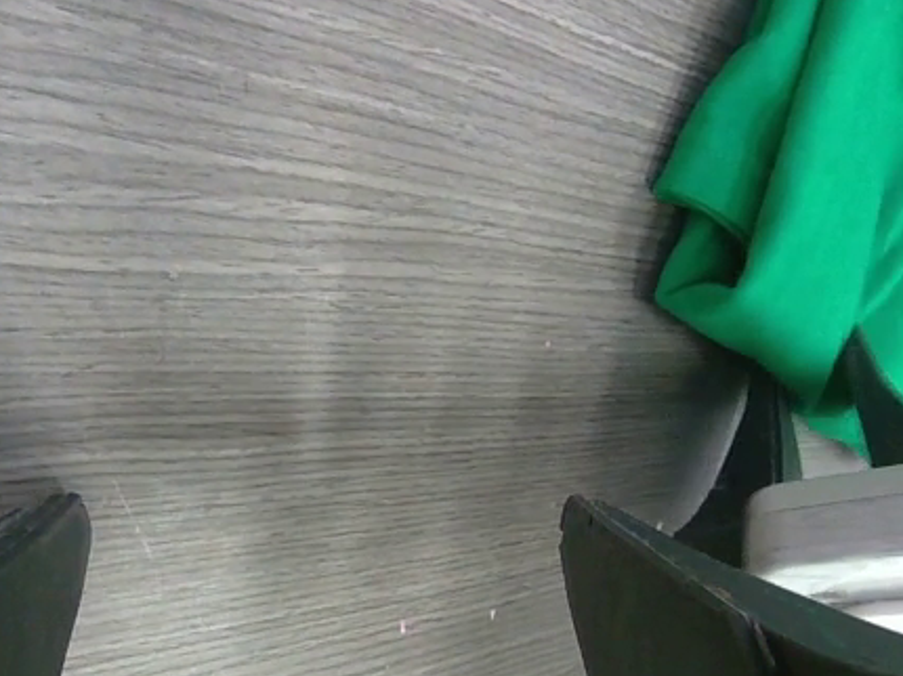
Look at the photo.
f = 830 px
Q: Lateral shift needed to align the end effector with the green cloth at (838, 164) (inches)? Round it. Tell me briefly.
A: About 6 inches right.
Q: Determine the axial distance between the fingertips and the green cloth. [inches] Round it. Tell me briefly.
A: 5 inches in the pointing direction.
